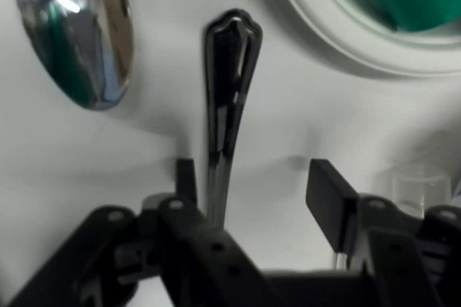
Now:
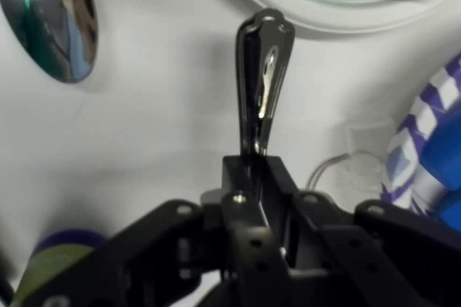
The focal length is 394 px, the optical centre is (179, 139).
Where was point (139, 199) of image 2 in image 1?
hidden
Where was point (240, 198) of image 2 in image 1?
on the gripper
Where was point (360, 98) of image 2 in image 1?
[409, 146]
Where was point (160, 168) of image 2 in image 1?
hidden
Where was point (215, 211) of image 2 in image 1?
on the gripper
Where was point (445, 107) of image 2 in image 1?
out of view
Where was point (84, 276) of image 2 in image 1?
on the gripper
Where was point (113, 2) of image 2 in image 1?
[150, 17]
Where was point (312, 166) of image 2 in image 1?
hidden
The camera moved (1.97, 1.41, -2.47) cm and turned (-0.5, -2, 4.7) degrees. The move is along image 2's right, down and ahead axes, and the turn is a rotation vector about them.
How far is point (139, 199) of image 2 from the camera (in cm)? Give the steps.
Match in image 1: hidden, so can't triangulate
Estimated depth ≈ 22.0 cm
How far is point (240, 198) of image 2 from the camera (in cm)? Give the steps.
Match in image 1: it moves with the camera, so can't triangulate
Estimated depth ≈ 12.7 cm
